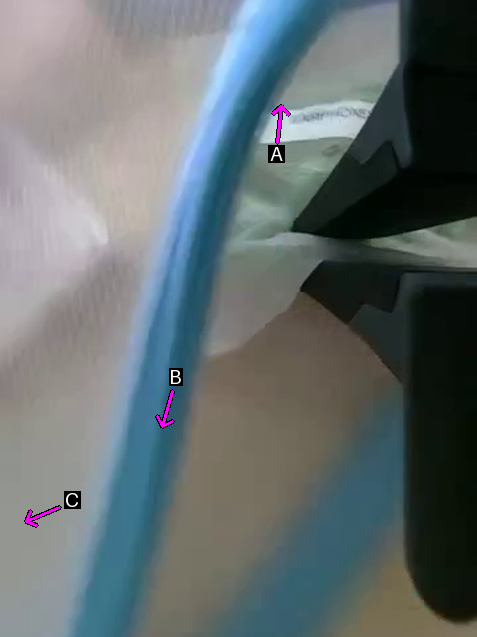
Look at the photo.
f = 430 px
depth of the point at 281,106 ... 12.6 cm.
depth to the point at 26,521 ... 12.0 cm.
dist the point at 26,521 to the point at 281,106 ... 13.9 cm.
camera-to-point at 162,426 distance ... 11.8 cm.
